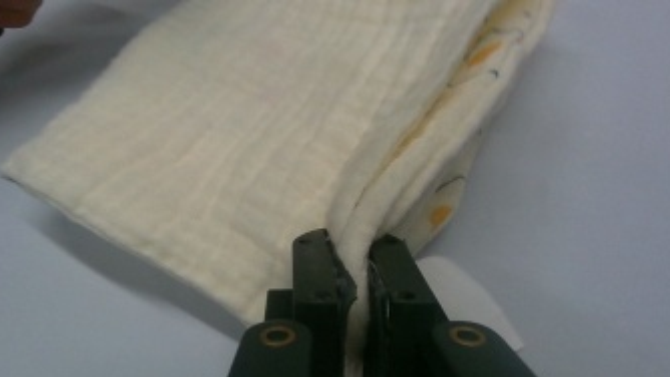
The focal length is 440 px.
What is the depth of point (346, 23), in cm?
18.9
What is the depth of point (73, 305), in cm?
15.5
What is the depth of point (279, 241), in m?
0.14
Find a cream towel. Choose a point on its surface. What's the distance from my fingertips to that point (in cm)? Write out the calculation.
Where the fingertips would meet: pixel (340, 265), depth ~ 11.2 cm
Cream towel: pixel (281, 117), depth ~ 17.1 cm
Ahead = object depth - fingertip depth = 17.1 - 11.2 = 5.9 cm
Right of the fingertips ~ -1.8 cm
Down from the fingertips ~ -5.5 cm
Distance = sqrt(ahead**2 + right**2 + down**2) = sqrt(5.9**2 + (-1.8)**2 + (-5.5)**2) = 8.3 cm
